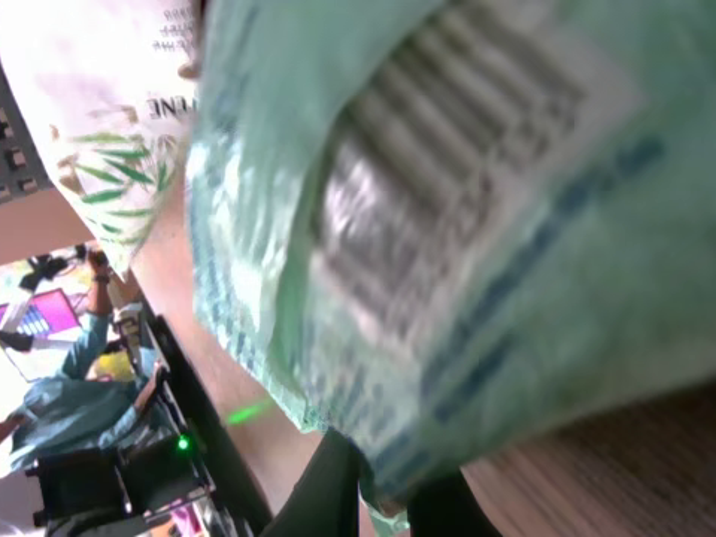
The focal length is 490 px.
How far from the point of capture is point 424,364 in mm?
74

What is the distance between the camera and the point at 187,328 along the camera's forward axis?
451 mm

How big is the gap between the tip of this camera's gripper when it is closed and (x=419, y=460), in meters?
0.022

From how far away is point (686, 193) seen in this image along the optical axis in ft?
0.152

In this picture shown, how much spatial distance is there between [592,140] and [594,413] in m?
0.041

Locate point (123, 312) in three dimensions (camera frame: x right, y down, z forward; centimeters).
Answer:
(-103.6, 19.5, 218.0)

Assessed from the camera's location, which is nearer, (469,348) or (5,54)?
(469,348)

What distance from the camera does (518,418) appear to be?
7.1 centimetres

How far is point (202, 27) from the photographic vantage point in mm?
149

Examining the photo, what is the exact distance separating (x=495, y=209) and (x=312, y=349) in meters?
0.052

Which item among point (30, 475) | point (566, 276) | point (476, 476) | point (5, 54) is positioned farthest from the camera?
point (30, 475)

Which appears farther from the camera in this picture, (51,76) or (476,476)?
(51,76)

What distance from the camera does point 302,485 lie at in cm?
6.8

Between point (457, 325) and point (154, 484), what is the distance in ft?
1.597

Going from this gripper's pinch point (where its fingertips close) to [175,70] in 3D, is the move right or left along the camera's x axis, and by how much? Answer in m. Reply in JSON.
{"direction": "left", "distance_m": 0.062}

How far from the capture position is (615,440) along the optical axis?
69mm

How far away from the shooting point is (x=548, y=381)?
64mm

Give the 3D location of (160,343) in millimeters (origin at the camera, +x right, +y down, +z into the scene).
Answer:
(-241, 92, 601)

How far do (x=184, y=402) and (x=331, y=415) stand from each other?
18.80 inches

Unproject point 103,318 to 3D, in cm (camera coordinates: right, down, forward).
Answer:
(-114.6, 22.6, 223.0)

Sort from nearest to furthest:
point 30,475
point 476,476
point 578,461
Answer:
1. point 578,461
2. point 476,476
3. point 30,475

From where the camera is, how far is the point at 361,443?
8.8 centimetres

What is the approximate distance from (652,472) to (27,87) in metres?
0.174

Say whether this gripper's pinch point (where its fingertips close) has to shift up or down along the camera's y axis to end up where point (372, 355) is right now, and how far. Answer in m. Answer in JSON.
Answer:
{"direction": "up", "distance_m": 0.020}

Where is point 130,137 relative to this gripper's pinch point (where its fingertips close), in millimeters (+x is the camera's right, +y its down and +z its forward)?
(-81, -79, 73)
